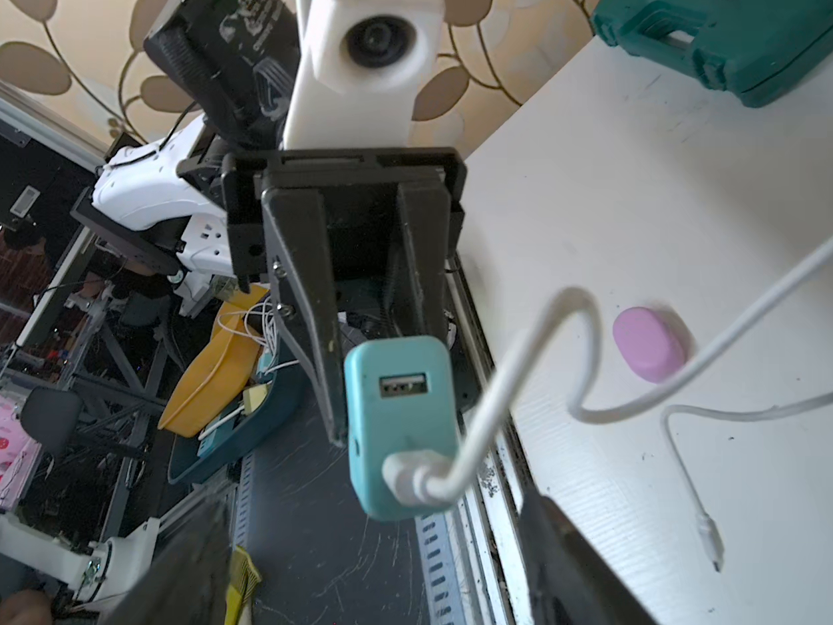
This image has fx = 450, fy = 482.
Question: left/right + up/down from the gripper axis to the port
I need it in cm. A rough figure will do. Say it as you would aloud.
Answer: One centimetre right and one centimetre up.

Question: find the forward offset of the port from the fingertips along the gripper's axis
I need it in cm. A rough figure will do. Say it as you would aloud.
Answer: Three centimetres.

